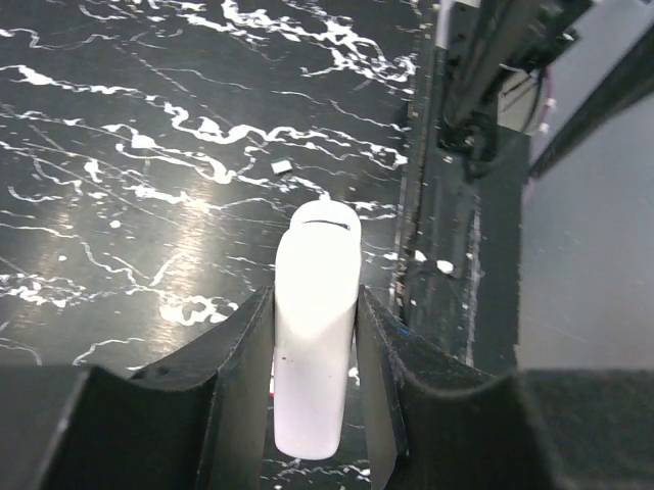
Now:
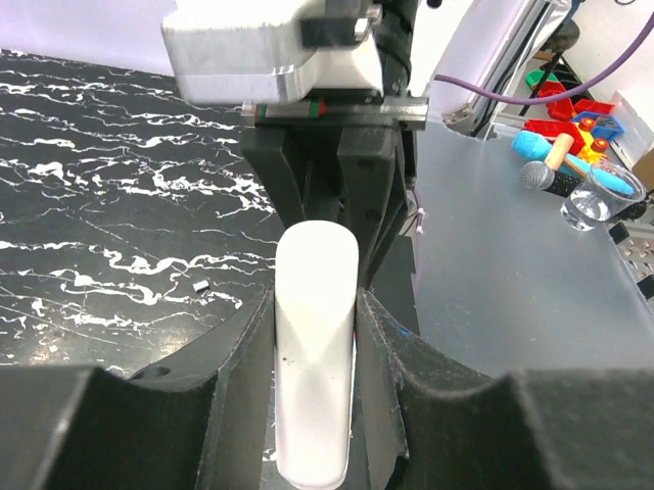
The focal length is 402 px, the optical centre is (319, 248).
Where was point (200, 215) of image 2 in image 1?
[283, 70]
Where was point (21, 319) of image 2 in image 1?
[76, 182]
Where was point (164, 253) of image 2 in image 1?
[237, 118]
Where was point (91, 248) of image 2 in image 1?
[150, 99]
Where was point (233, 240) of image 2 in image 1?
[321, 110]
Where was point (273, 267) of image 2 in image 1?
[367, 154]
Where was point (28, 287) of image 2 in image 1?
[78, 142]
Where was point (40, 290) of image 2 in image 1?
[93, 148]
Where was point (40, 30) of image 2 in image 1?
out of view
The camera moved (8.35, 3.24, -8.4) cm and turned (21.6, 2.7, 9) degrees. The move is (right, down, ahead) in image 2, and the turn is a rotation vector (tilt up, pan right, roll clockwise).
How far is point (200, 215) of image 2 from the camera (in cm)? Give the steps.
In image 1: (283, 70)
Lens distortion: small
Without the rotation = (283, 70) rotated by (-21.6, -2.7, -9) degrees = (253, 239)
Disparity in x = 253 − 200 = 53 px
Pixels from centre = 253 − 319 = -66 px
Depth = (focal length × move right − pixels from centre × move ahead) / disparity = (402 × 8.35 − (-66) × (-8.4)) / 53 = (3356.7 − 554.4) / 53 = 2802.3 / 53 = 52.9 cm
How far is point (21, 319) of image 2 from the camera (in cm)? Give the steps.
In image 1: (76, 182)
Lens distortion: small
Without the rotation = (76, 182) rotated by (-21.6, -2.7, -9) degrees = (46, 379)
Disparity in y = 379 − 319 = 60 px
Pixels from centre = 379 − 248 = 131 px
Depth = (focal length × move down − pixels from centre × move ahead) / disparity = (402 × 3.24 − 131 × (-8.4)) / 60 = (1302.48 − (-1100.4)) / 60 = 2402.88 / 60 = 40.0 cm
